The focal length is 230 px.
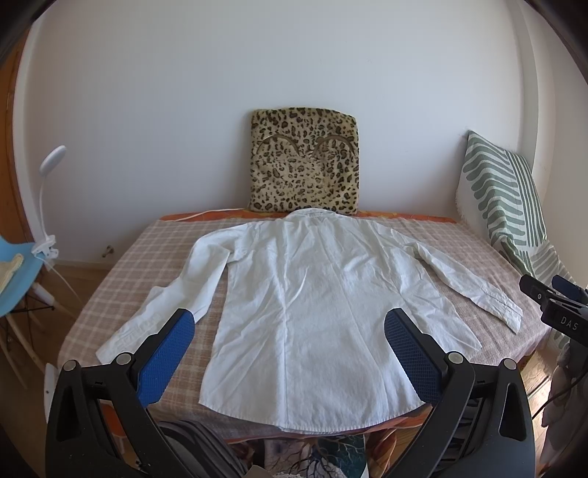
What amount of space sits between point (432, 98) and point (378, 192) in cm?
46.4

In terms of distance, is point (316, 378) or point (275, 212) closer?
point (316, 378)

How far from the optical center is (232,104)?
64.8cm

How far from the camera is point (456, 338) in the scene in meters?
0.29

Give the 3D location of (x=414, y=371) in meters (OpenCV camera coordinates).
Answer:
(0.052, 0.052, 0.071)

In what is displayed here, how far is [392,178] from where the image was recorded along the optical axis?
766mm

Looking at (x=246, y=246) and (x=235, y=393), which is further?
(x=246, y=246)

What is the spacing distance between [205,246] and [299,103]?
54.7cm

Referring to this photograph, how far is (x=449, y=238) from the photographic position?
604 mm

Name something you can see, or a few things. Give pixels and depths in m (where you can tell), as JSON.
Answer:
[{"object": "white clip lamp", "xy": [53, 160]}, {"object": "white long-sleeved shirt", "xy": [305, 294], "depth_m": 0.391}, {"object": "checked bed cover", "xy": [147, 257], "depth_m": 0.508}, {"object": "leopard-print cushion", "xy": [305, 166], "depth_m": 0.706}]

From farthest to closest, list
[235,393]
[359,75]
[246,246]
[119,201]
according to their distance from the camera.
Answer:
[119,201], [359,75], [246,246], [235,393]

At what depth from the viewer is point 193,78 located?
59.0 centimetres

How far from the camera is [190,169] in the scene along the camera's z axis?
0.76m

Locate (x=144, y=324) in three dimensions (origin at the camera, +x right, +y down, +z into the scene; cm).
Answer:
(-24.7, 13.9, 31.6)

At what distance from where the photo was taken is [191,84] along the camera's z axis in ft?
1.97

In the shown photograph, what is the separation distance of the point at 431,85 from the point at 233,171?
2.757ft

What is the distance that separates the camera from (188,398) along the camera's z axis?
0.23m

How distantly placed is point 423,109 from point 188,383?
1028mm
